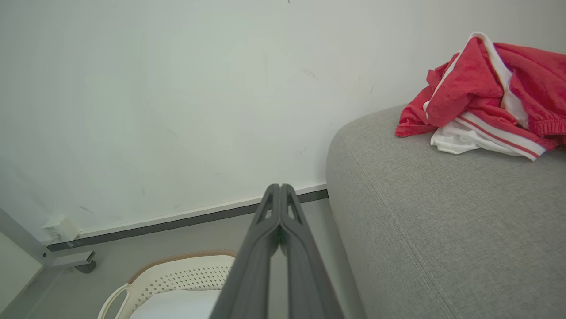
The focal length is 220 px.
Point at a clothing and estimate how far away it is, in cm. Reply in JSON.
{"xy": [477, 92], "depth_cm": 25.0}
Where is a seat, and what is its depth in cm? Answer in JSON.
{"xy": [441, 213], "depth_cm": 23.2}
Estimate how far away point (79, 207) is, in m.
0.778
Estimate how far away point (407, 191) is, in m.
0.275
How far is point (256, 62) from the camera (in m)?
0.541
